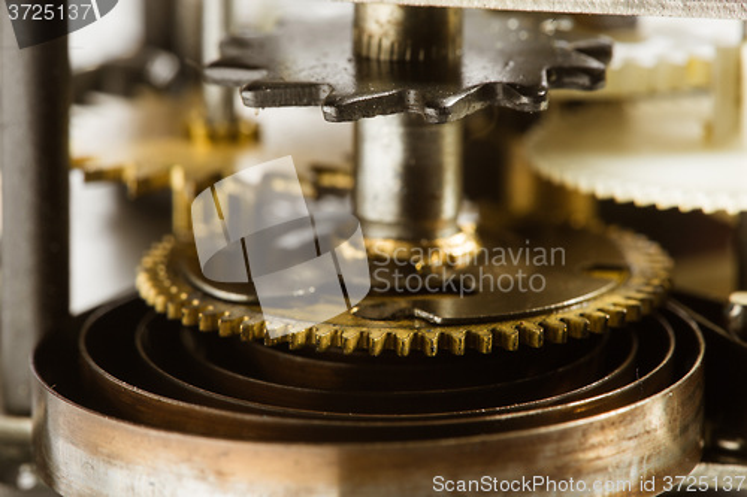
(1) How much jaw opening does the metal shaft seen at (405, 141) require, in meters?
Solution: 0.007
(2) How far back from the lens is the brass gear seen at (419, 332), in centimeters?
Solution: 10.6
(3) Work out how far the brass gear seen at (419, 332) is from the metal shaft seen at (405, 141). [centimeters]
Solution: 1.5
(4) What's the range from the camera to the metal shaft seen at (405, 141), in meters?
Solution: 0.114
